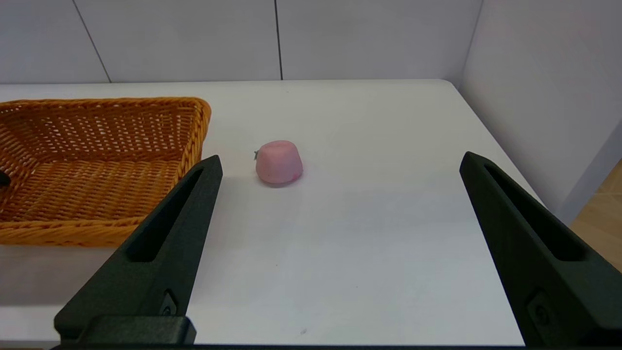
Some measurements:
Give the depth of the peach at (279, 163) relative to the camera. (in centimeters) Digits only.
42.6
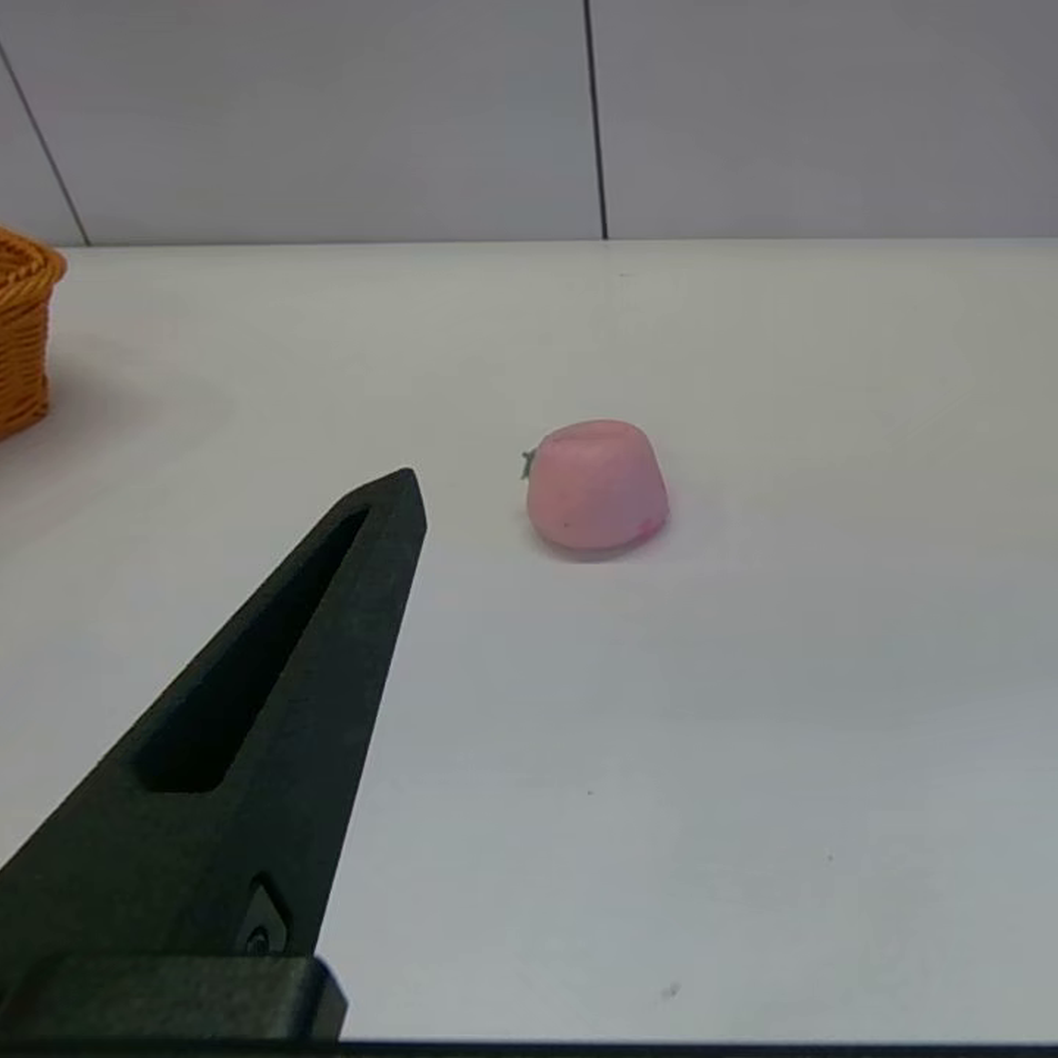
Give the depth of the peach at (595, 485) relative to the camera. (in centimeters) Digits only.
42.6
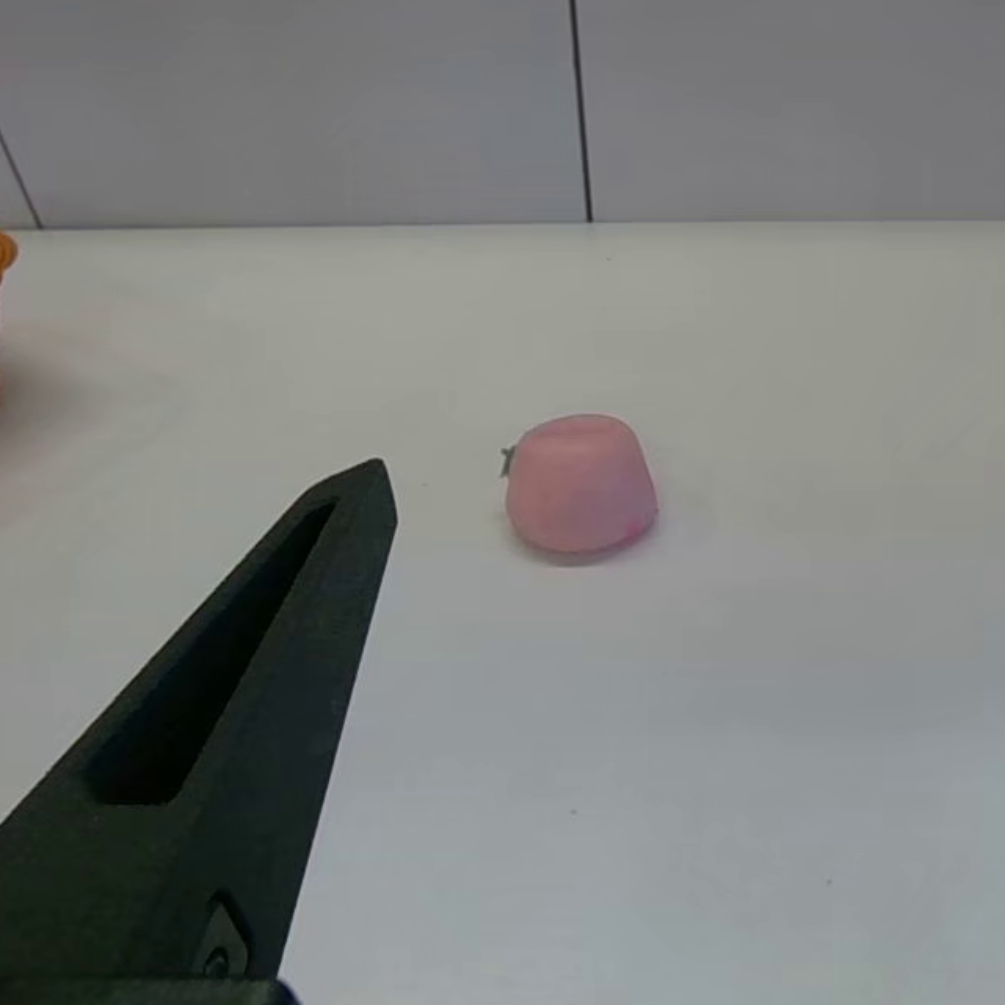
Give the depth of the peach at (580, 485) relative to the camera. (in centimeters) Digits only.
42.7
